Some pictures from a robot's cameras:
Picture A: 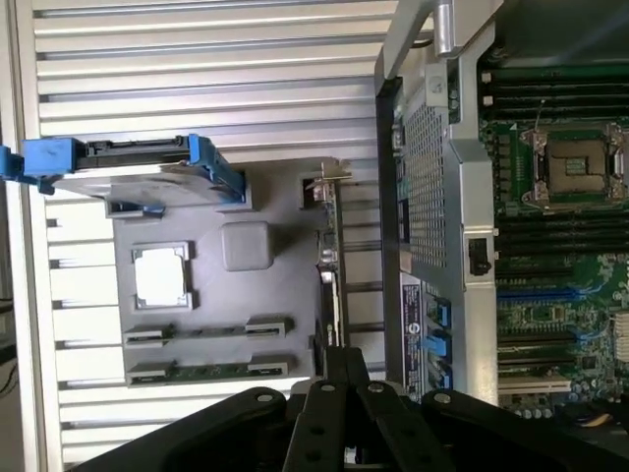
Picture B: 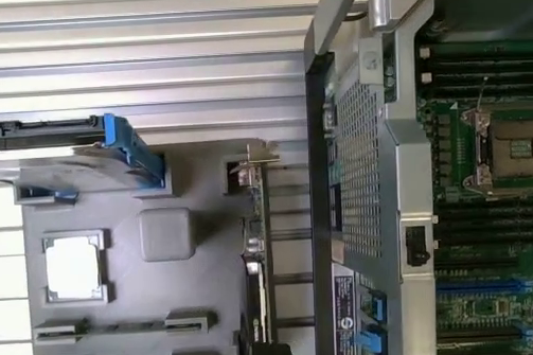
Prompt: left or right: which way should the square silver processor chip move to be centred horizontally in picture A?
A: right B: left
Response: A

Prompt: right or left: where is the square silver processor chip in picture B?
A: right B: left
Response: B

